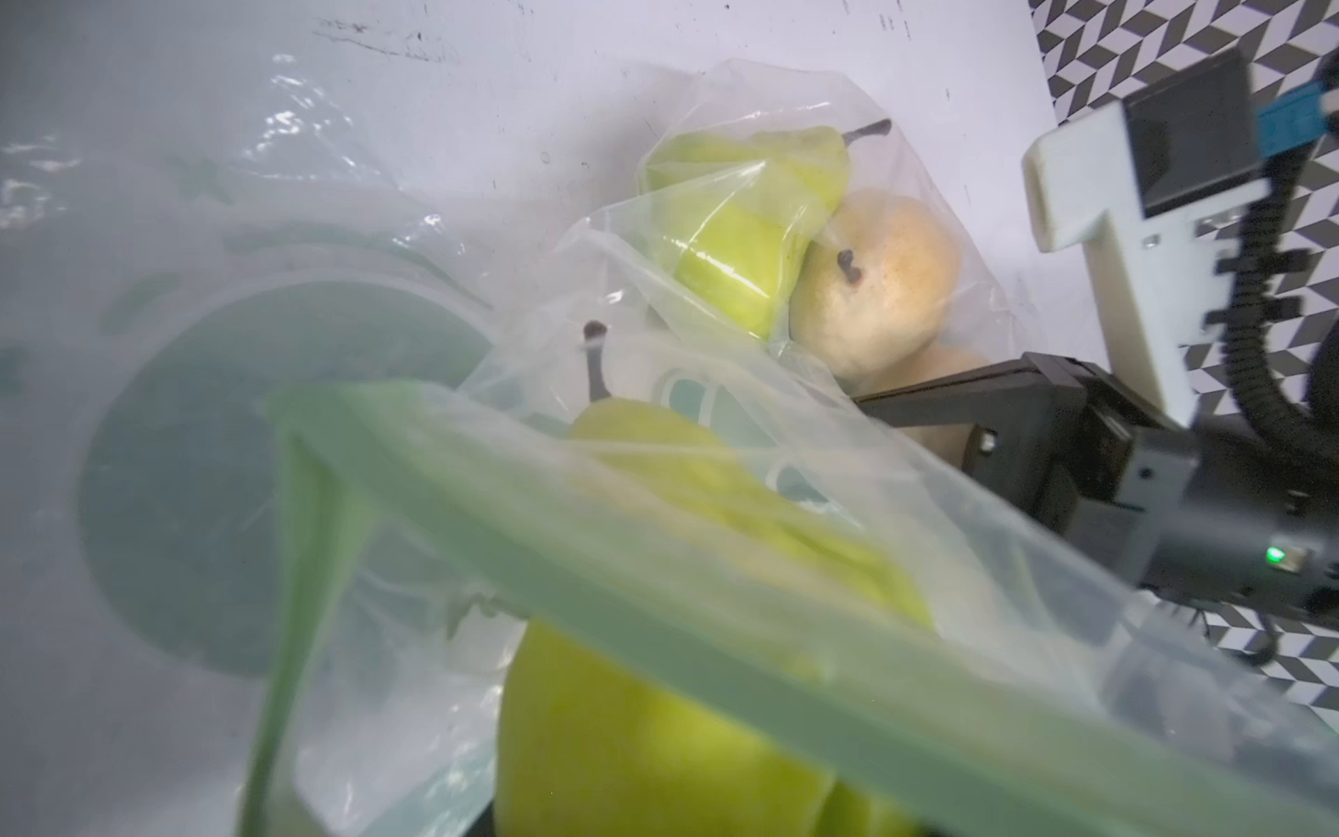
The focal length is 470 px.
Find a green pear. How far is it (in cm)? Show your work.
Location: (736, 224)
Edge pixels: (669, 139), (821, 228)
Span in the image = √((821 − 669)² + (228 − 139)²) = 176 px
Actual span ≈ 6.4 cm
Depth = focal length × actual span / span in the image = 470 × 6.4 / 176 = 17.1 cm
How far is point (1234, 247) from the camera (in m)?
0.126
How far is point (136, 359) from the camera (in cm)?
12.1
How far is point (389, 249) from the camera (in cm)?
15.4
